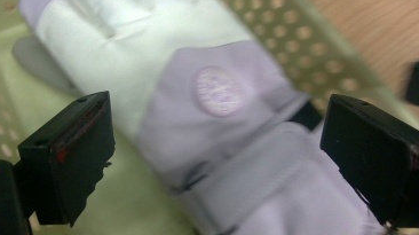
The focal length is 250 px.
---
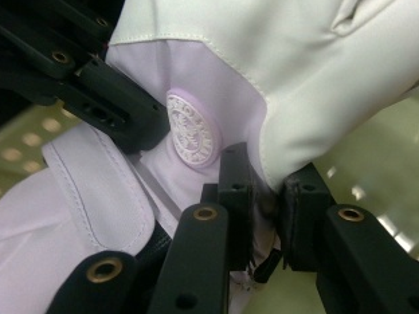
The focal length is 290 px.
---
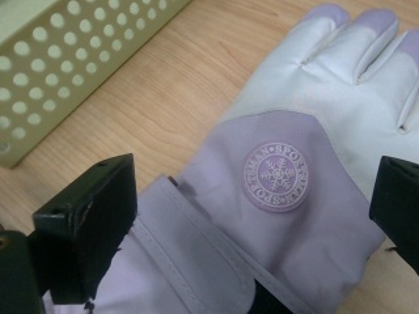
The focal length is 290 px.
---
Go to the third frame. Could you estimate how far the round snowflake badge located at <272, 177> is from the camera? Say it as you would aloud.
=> twelve centimetres
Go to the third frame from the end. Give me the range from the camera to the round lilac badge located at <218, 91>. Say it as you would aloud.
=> thirteen centimetres
